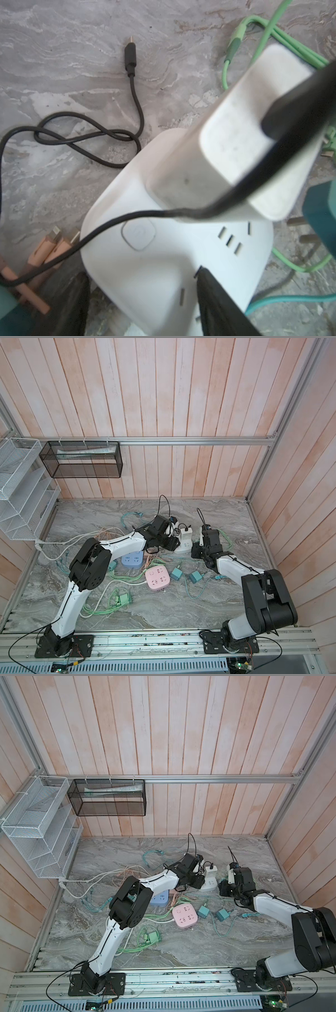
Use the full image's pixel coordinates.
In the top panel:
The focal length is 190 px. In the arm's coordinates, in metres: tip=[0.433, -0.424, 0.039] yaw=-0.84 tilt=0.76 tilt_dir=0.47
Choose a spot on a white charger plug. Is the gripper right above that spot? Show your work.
White charger plug: at (227, 146)
Going straight down, the gripper lands at: (141, 280)
Offset right in the image ≈ 0.010 m
Offset up in the image ≈ 0.044 m
Image right, in the arm's axes = (cos(yaw), sin(yaw)) = (cos(-0.84), sin(-0.84)) = (0.667, -0.745)
Image up, in the arm's axes = (-sin(yaw), cos(yaw)) = (0.745, 0.667)
Move = offset right × image right + offset up × image up = 0.010 × (0.667, -0.745) + 0.044 × (0.745, 0.667) = (0.039, 0.022) m
Goal = tip + move = (0.433, -0.424) + (0.039, 0.022) = (0.472, -0.402) m
Length of the move = √(0.039² + 0.022²) = 0.045 m
Lined up (within 0.02 m)? 0.045 ≥ 0.02, so no
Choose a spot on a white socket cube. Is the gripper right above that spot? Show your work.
White socket cube: at (169, 262)
Going straight down, the gripper lands at: (141, 280)
Offset right in the image ≈ 0.014 m
Offset up in the image ≈ 0.008 m
Image right, in the arm's axes = (cos(yaw), sin(yaw)) = (cos(-0.84), sin(-0.84)) = (0.667, -0.745)
Image up, in the arm's axes = (-sin(yaw), cos(yaw)) = (0.745, 0.667)
Move = offset right × image right + offset up × image up = 0.014 × (0.667, -0.745) + 0.008 × (0.745, 0.667) = (0.015, -0.005) m
Goal = tip + move = (0.433, -0.424) + (0.015, -0.005) = (0.448, -0.429) m
Length of the move = √(0.015² + (-0.005)²) = 0.016 m
Lined up (within 0.02 m)? 0.016 < 0.02, so yes
